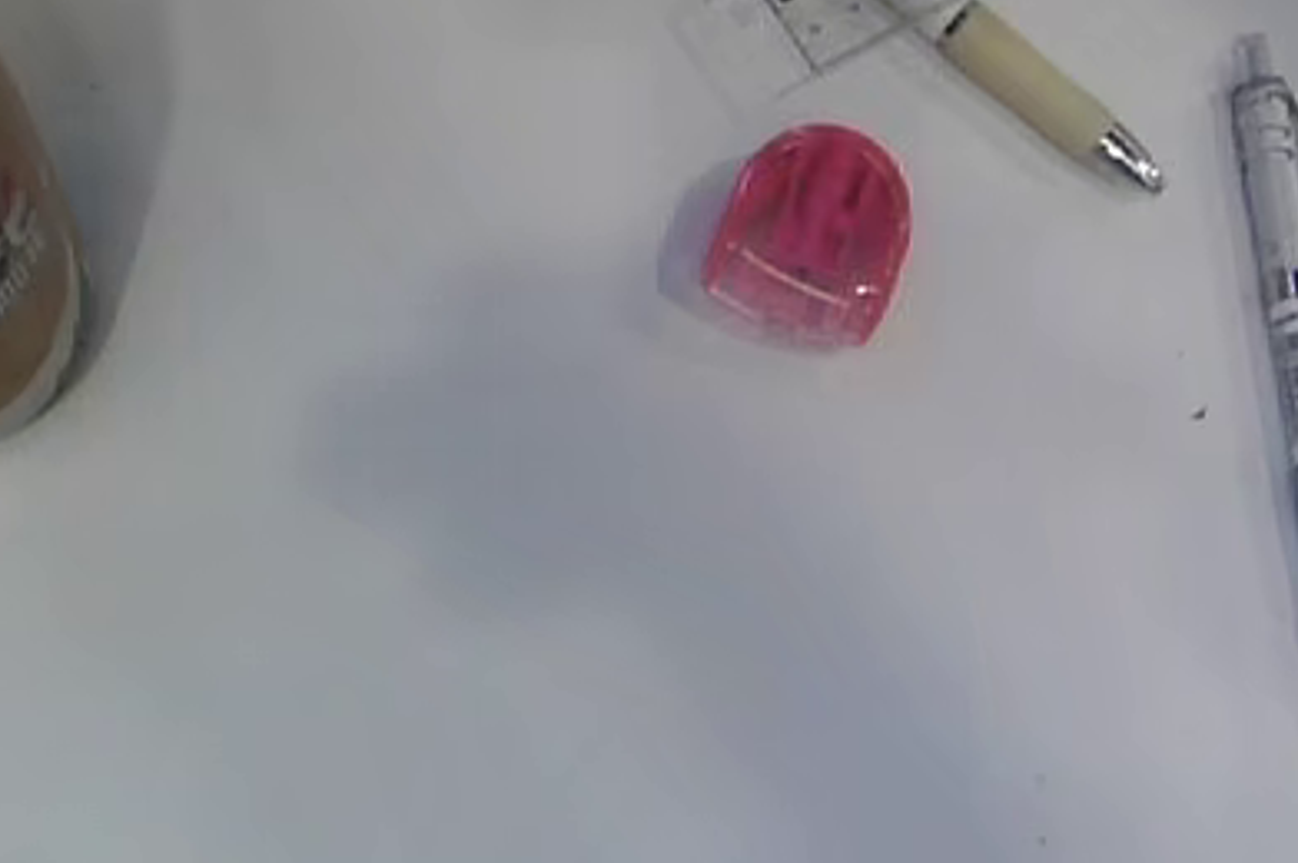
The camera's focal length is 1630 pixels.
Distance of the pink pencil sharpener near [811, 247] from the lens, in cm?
31.9 cm
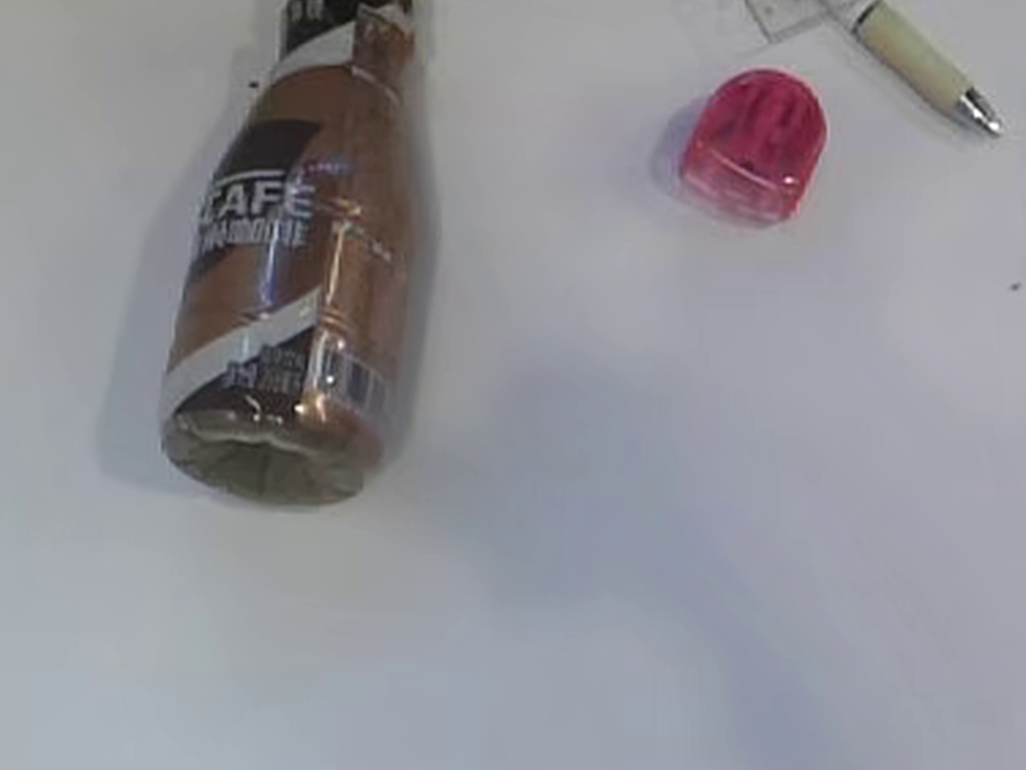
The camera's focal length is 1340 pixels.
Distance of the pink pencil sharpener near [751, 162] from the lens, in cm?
39.1 cm
